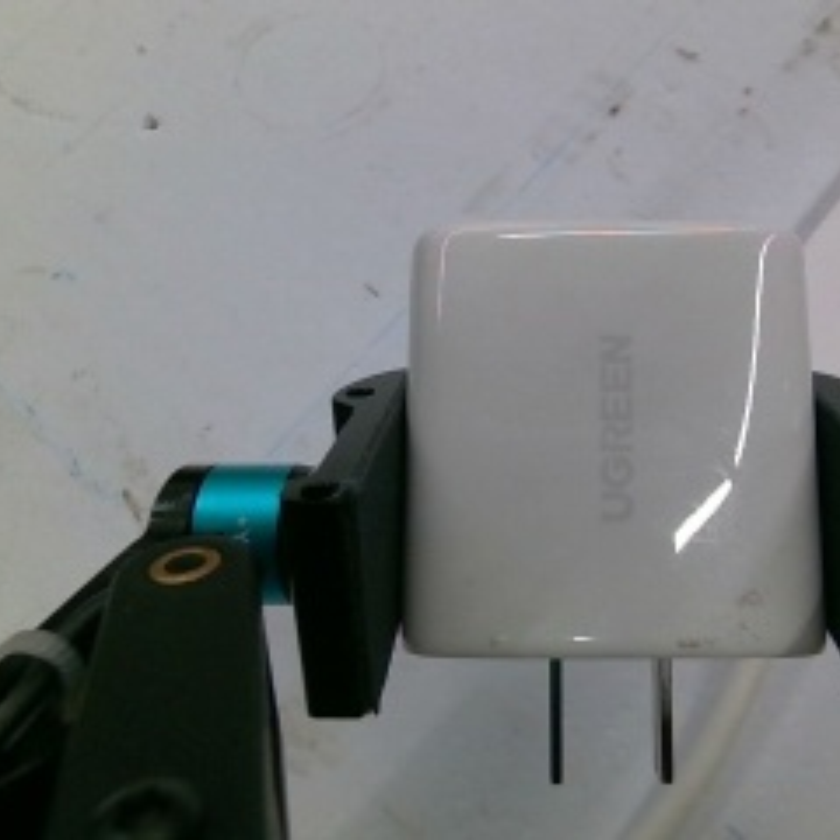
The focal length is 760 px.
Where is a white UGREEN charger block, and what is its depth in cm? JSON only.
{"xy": [617, 526], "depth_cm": 8.8}
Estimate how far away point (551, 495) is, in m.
0.089
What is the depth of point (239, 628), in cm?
6.3
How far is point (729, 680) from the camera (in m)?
0.171
